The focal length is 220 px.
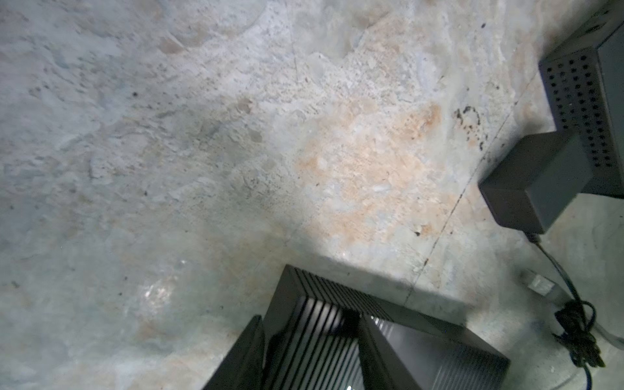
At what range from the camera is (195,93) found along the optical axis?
0.09 m

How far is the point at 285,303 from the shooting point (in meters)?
0.09

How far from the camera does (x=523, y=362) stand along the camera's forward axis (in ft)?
0.57

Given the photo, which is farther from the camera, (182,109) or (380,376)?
(182,109)

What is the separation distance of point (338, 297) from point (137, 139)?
0.346ft

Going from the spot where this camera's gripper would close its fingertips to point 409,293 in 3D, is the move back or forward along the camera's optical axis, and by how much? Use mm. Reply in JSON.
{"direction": "forward", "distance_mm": 41}

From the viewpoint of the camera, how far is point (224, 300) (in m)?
0.10

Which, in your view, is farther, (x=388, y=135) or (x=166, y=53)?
(x=388, y=135)

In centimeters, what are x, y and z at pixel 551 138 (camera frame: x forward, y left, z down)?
(13.0, -14.5, -3.4)

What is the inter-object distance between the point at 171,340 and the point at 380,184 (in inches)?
4.94

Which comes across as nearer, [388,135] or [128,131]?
[128,131]

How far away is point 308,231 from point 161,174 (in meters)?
0.07

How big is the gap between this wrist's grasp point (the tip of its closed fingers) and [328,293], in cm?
1.6

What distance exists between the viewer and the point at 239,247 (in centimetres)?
10.4

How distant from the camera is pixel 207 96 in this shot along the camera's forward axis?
94 mm

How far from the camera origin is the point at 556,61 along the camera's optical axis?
136 millimetres

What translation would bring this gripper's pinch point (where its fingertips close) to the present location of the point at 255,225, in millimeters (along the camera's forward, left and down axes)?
(11, 24, -40)

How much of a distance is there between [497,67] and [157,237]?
0.21 m

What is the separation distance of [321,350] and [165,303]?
0.07 metres

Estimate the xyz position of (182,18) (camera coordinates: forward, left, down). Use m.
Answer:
(0.088, 0.050, -0.069)

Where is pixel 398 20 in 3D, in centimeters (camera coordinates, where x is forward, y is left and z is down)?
(11.4, -4.8, -8.8)

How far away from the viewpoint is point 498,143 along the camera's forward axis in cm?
14.2

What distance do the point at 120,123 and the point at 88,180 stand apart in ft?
0.08

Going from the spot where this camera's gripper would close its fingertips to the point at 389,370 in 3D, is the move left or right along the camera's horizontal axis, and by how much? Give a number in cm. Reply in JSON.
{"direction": "right", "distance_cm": 2.5}

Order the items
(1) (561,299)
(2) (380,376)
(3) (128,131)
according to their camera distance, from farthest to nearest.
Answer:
1. (1) (561,299)
2. (3) (128,131)
3. (2) (380,376)

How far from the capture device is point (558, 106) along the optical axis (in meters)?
0.15

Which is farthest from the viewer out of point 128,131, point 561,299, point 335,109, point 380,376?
point 561,299
